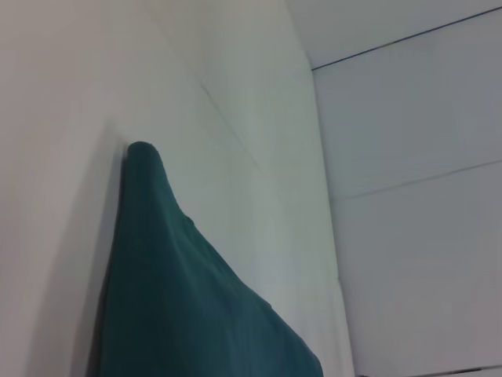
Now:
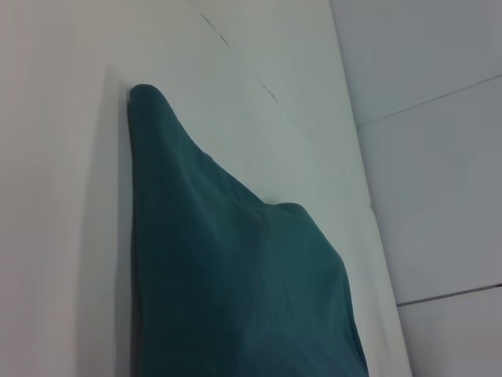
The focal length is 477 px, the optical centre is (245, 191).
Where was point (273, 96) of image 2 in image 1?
[255, 163]
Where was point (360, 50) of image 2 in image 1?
[339, 128]
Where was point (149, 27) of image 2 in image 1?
[149, 90]
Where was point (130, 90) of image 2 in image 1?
[128, 146]
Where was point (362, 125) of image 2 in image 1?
[336, 198]
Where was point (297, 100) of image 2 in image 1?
[277, 168]
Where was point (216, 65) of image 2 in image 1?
[207, 130]
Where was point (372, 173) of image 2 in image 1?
[341, 246]
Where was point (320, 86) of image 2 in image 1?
[299, 157]
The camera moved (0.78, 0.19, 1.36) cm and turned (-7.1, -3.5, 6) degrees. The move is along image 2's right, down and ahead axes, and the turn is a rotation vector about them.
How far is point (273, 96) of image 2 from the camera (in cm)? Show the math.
Match in image 1: (255, 163)
Lens distortion: small
Corrected for the turn = (255, 163) rotated by (7.1, 3.5, -6) degrees = (278, 100)
Shift in x = 278 - 273 = 5 px, too small to triangulate
Estimated depth: about 56.8 cm
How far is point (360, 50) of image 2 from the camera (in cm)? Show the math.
Match in image 1: (339, 128)
Lens distortion: small
Corrected for the turn = (339, 128) rotated by (7.1, 3.5, -6) degrees = (362, 54)
Shift in y = 54 - 50 = 4 px, too small to triangulate
Estimated depth: about 107.7 cm
